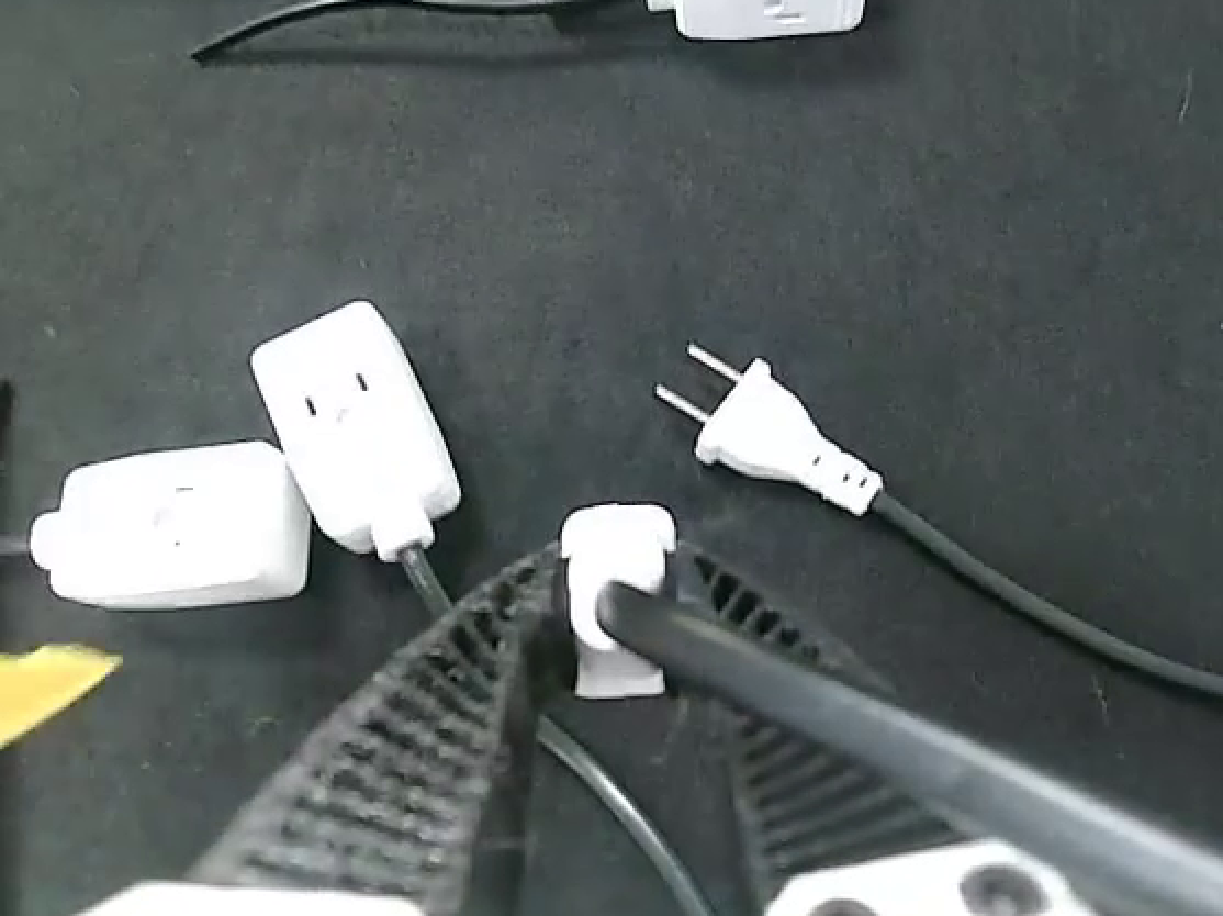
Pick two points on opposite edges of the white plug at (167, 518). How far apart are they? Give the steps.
Real size ≈ 3.3 cm
Edges: (161, 452), (177, 608)
Apparent size = √((177 − 161)² + (608 − 452)²) = 157 px
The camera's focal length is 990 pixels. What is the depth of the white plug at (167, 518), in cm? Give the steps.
Distance from the camera = focal length × real size / apparent size = 990 × 3.3 / 157 = 20.8 cm
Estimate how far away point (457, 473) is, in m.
0.226
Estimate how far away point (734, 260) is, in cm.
24.1
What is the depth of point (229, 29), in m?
0.286
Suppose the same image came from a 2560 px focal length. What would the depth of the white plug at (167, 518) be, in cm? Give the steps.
Distance from the camera = focal length × real size / apparent size = 2560 × 3.3 / 157 = 53.8 cm
